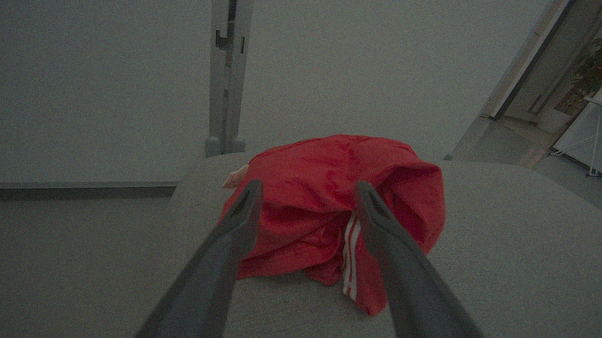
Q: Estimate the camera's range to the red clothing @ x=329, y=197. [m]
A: 0.183
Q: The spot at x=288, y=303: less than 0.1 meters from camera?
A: nope
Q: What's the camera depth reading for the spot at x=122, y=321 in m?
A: 0.435
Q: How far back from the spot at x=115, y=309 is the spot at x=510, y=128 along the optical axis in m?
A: 2.749
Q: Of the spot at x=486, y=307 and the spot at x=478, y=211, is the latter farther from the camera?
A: yep
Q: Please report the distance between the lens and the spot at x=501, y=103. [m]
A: 3.052
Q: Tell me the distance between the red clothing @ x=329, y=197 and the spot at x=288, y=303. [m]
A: 0.108
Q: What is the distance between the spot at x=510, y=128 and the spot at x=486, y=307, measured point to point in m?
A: 4.124
